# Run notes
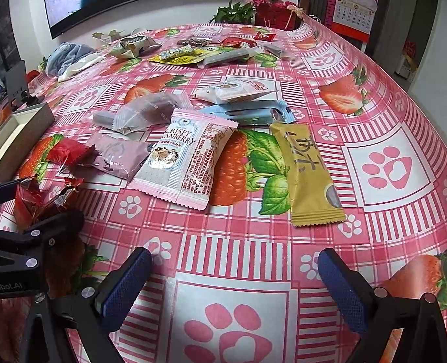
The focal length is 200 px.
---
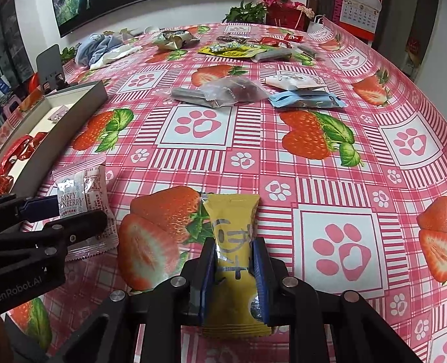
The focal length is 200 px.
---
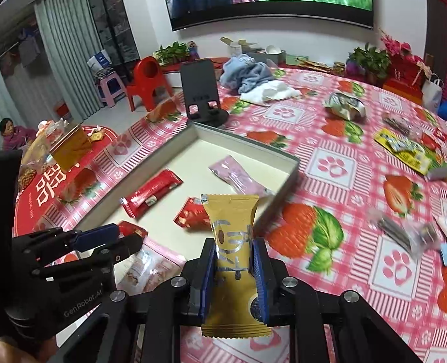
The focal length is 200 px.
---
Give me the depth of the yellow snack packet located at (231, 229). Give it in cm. approx. 11.6cm
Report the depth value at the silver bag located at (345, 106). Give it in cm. approx. 33.7cm
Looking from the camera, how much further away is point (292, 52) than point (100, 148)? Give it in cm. approx. 65.8cm
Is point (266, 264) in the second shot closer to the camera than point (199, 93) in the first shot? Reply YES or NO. YES
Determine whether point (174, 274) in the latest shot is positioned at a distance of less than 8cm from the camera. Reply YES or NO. NO
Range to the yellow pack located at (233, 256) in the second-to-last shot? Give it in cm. approx. 10.3cm
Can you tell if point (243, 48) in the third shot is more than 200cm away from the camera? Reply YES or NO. NO
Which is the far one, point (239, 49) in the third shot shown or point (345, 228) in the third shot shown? point (239, 49) in the third shot shown
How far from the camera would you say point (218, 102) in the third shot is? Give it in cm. approx. 35.9cm
